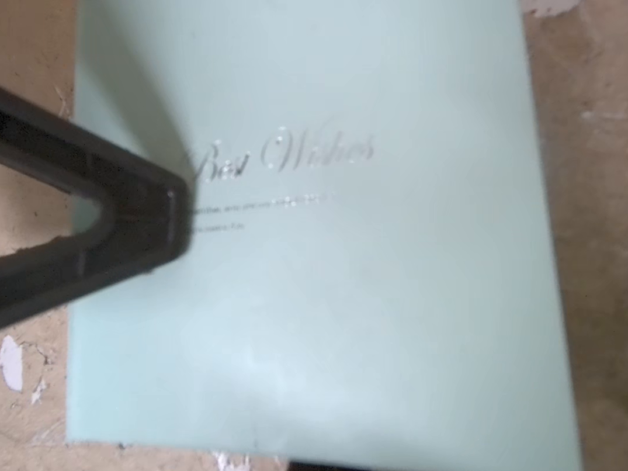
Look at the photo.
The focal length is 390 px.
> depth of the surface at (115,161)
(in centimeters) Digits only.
6.9
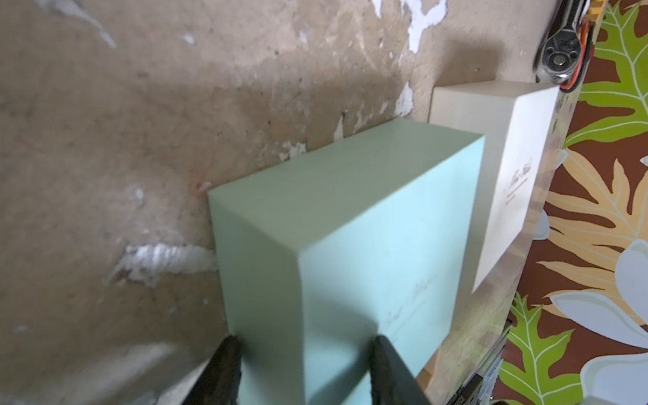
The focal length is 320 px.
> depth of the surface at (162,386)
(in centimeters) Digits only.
9.1
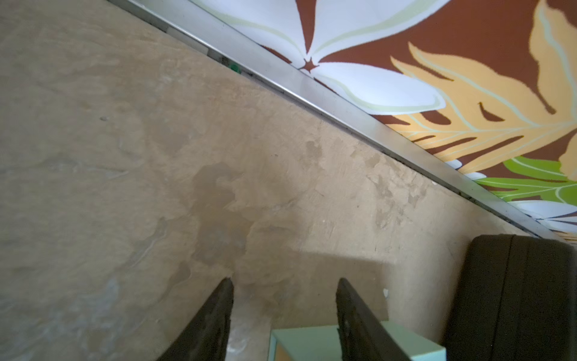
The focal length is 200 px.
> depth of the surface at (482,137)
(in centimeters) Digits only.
19.4
